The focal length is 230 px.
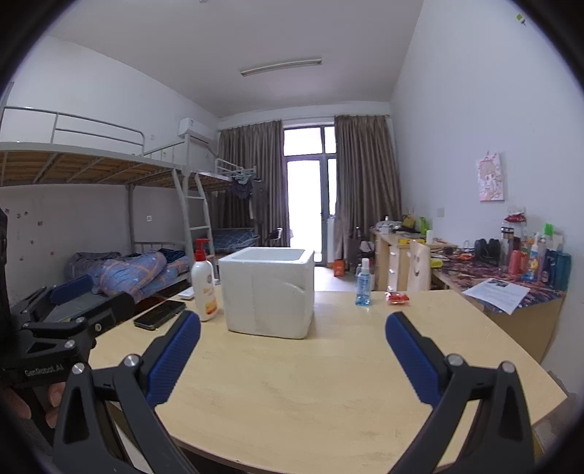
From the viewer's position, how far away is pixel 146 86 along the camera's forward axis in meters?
2.016

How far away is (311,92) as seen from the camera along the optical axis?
3.182 metres

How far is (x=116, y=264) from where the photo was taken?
1232 mm

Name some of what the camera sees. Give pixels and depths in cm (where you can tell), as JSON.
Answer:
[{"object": "cluttered desk", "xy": [511, 281]}, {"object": "small blue spray bottle", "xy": [363, 283], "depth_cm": 57.4}, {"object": "black phone", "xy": [160, 314], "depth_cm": 49.0}]

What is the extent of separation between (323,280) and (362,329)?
2.818 m

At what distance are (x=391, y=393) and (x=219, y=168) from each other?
309.6cm

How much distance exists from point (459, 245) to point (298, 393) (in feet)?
6.062

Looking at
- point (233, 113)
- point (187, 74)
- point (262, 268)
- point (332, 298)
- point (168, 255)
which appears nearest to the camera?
point (262, 268)

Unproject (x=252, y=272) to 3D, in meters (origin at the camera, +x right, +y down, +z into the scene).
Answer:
(-0.076, 0.045, 0.420)

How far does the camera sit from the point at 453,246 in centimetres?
153.6

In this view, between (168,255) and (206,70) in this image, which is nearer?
(168,255)

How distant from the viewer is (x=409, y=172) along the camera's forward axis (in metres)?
2.800

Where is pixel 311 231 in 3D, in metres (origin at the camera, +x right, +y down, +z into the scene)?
(0.352, -0.306, 4.085)

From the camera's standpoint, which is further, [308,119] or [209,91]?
[308,119]

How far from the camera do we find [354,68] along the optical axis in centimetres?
237.8

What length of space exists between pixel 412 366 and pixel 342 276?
344.8cm

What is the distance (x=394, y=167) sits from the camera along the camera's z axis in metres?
3.384

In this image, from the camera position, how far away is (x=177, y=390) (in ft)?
0.842
